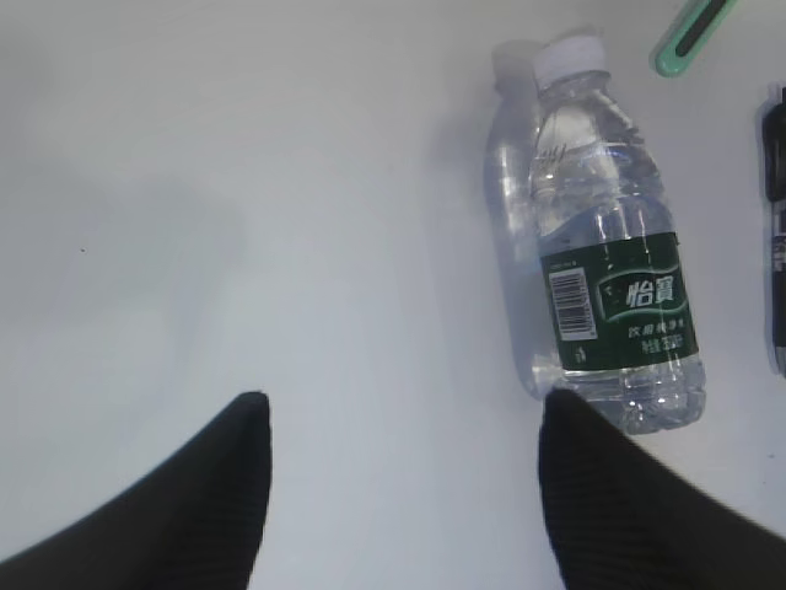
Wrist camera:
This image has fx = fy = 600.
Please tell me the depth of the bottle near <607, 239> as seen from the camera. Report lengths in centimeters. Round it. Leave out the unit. 26
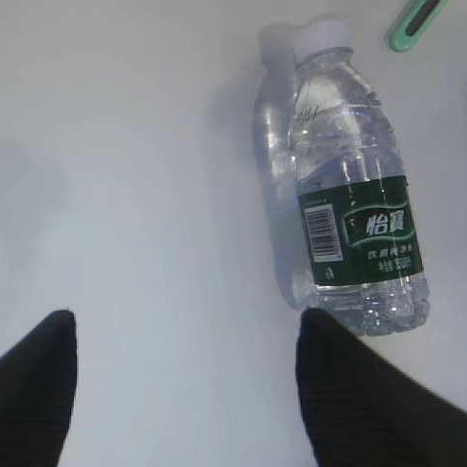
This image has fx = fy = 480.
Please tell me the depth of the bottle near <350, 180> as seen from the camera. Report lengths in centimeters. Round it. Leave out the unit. 26
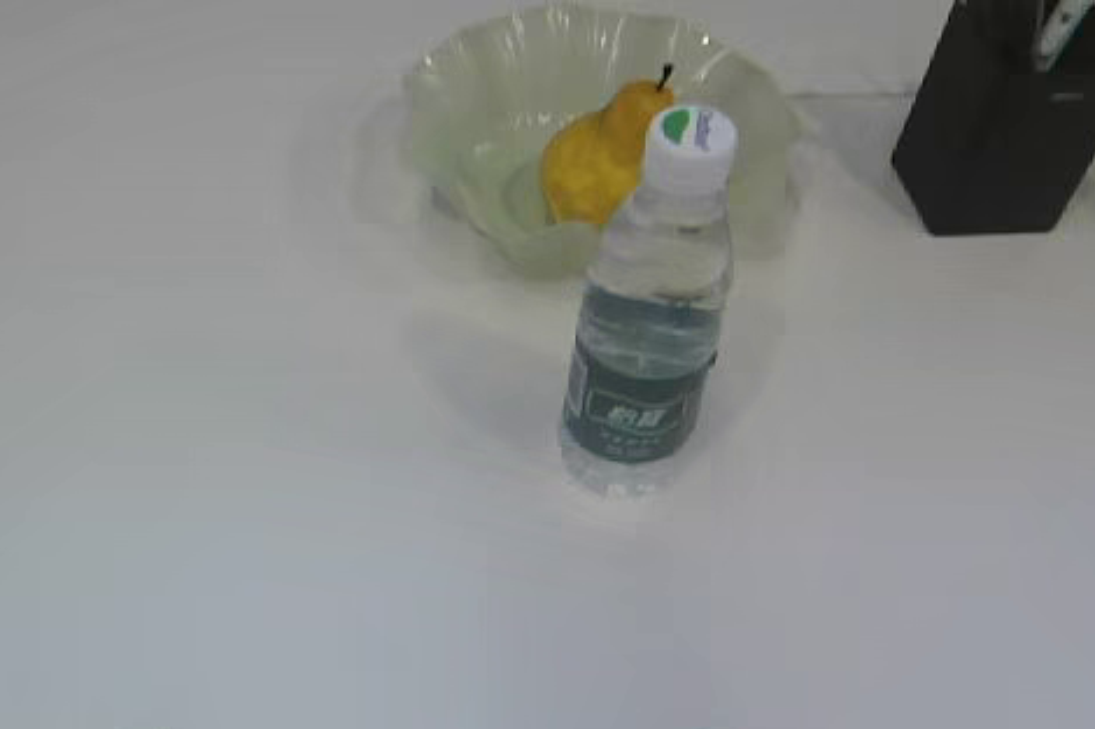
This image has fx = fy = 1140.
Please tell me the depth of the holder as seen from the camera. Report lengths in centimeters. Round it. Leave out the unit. 58
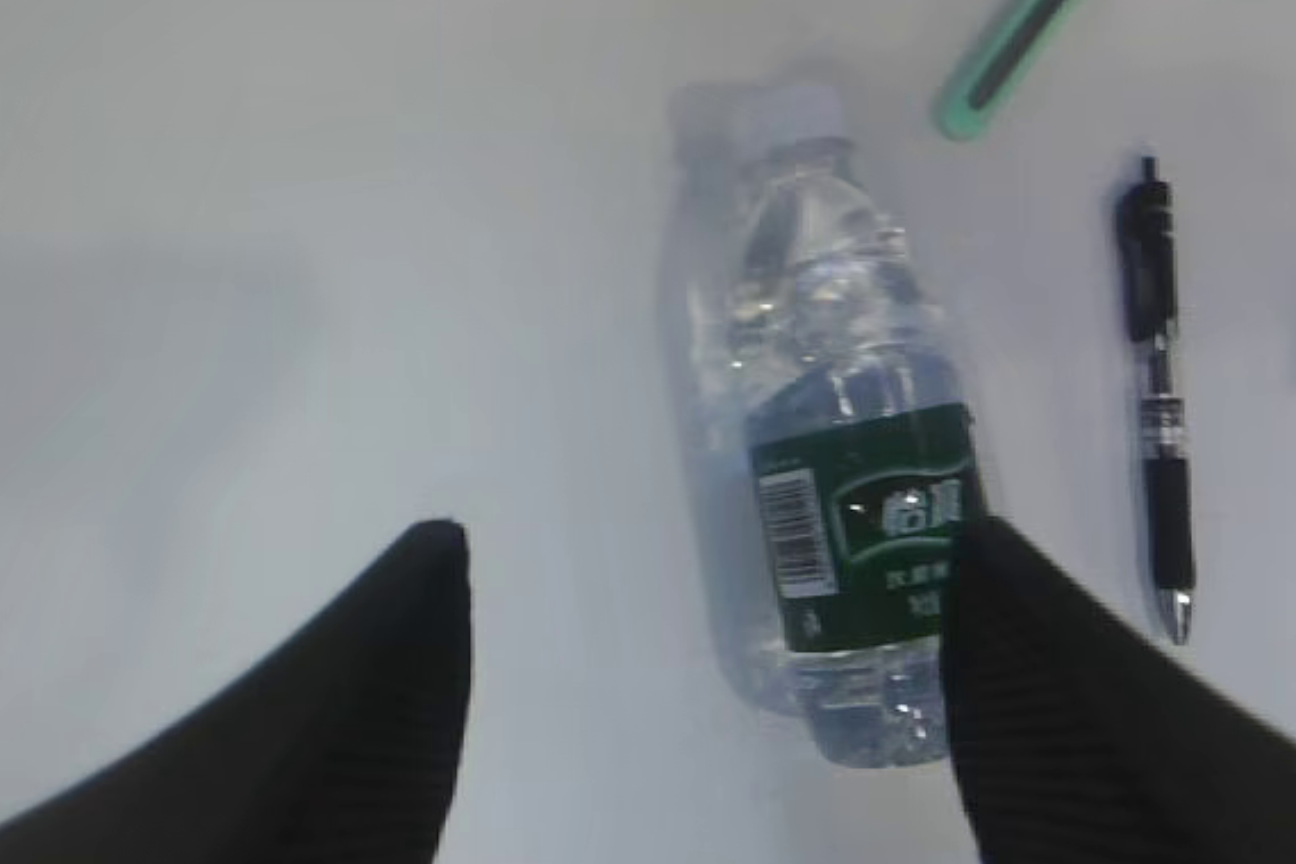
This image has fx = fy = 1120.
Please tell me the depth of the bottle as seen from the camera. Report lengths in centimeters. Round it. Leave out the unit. 27
